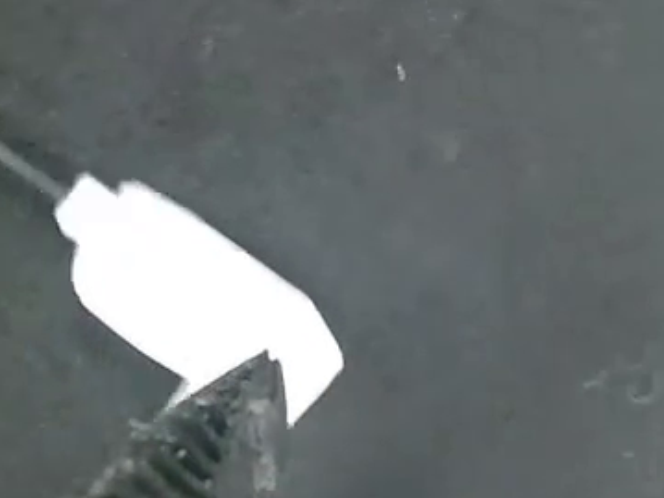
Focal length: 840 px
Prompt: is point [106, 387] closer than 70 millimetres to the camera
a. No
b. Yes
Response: a

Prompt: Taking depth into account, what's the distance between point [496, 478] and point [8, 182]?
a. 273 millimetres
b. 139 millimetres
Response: b

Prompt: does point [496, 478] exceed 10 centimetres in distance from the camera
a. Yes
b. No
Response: a

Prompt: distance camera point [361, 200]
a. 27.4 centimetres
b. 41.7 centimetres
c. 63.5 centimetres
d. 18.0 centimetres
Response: d

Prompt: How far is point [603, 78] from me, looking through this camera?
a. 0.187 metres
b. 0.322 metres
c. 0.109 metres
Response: a

